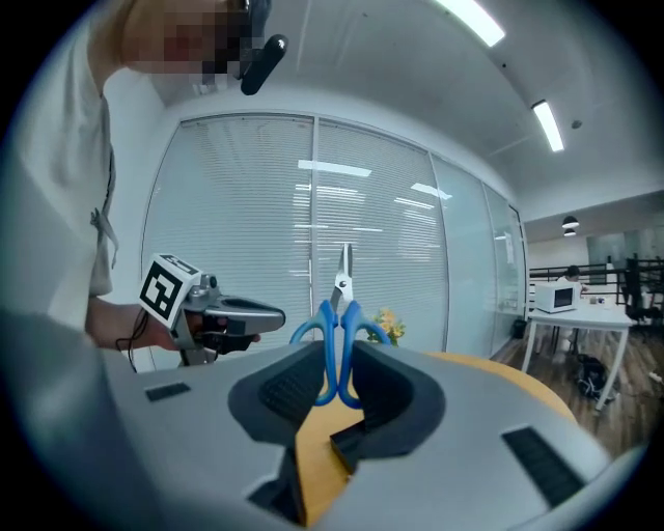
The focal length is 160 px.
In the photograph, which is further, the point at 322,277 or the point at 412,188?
the point at 412,188

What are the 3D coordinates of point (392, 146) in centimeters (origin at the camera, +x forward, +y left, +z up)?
(110.7, -49.6, 100.5)

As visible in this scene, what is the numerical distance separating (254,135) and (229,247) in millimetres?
780

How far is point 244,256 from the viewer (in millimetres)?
766

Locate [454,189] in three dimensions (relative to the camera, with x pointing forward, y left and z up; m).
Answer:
(1.300, -1.252, 0.782)

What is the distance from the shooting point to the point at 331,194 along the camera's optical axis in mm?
919

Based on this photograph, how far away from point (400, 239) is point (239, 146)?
1.258 metres

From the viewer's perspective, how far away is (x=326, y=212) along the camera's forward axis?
0.902 meters

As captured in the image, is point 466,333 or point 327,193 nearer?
point 327,193

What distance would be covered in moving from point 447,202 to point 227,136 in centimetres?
187.1

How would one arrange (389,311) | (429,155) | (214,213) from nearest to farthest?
(389,311), (214,213), (429,155)

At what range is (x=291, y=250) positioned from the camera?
0.838 meters

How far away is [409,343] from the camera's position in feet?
3.347

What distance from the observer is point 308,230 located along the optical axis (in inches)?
34.26

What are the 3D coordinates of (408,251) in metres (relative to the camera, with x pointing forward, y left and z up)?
(1.054, -0.526, 0.091)

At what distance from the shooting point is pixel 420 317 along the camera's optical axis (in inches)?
41.68

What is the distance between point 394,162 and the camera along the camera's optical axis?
109.0 centimetres

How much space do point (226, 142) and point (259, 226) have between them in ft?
2.197

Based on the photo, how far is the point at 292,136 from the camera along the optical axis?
878mm

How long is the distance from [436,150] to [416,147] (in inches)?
11.72

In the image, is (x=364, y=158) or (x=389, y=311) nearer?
(x=389, y=311)

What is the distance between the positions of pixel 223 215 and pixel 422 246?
52.94 inches

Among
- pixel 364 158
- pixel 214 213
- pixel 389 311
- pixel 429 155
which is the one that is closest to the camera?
pixel 389 311
